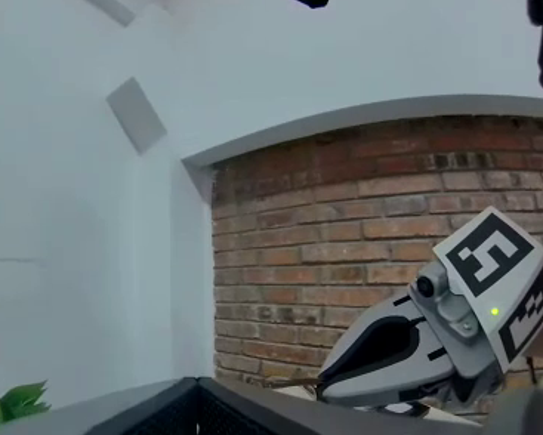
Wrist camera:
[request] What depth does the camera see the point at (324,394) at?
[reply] about 15.6 cm
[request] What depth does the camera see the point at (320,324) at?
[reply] about 61.2 cm
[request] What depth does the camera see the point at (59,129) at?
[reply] about 43.8 cm
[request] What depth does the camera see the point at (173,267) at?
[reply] about 59.1 cm
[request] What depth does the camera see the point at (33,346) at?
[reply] about 24.8 cm
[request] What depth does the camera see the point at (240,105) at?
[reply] about 67.7 cm
